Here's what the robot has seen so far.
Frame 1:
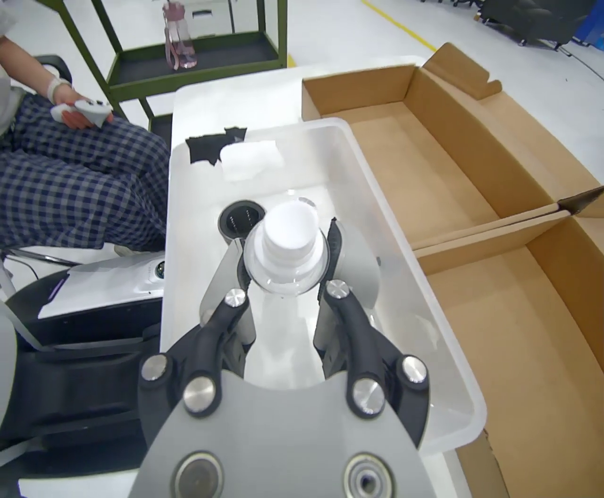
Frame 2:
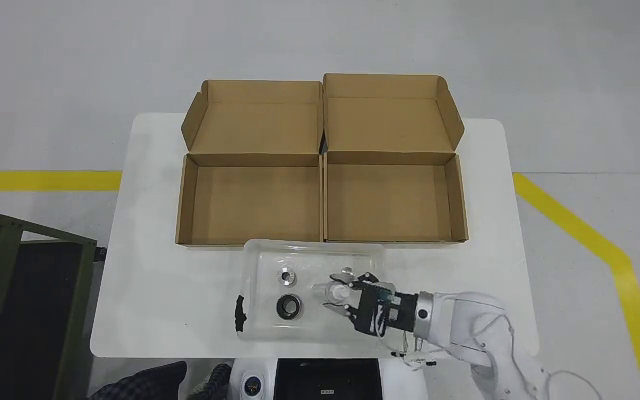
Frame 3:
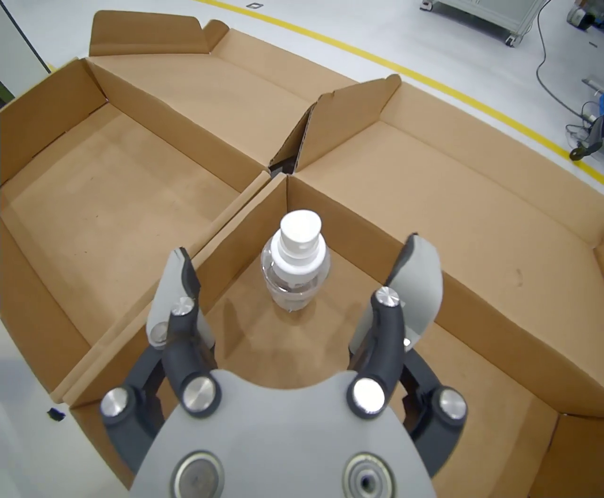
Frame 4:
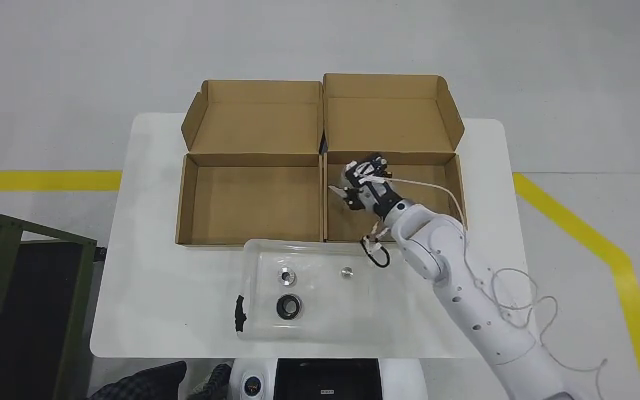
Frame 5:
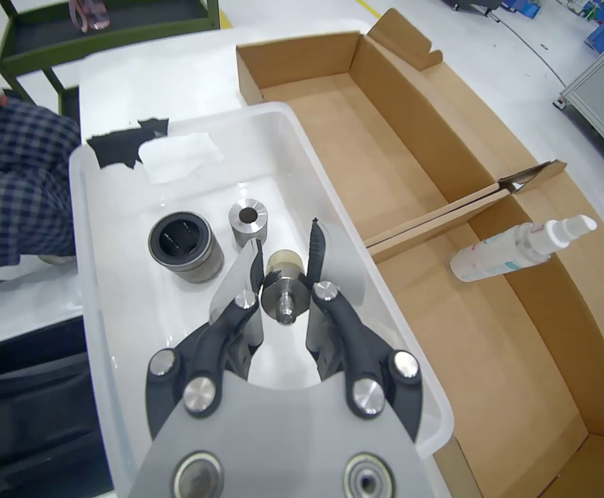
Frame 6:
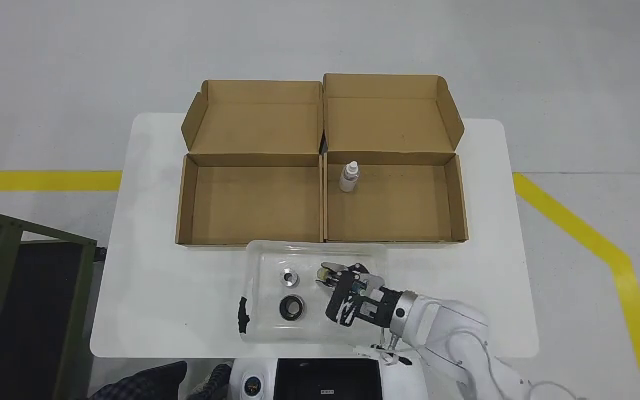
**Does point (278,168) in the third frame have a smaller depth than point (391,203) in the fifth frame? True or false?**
true

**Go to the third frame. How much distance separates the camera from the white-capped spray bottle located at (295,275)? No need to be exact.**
105 millimetres

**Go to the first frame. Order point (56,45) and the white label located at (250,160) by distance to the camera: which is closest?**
the white label located at (250,160)

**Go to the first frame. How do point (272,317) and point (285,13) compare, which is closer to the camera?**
point (272,317)

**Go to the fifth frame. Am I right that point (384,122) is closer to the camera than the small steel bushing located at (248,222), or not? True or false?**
false

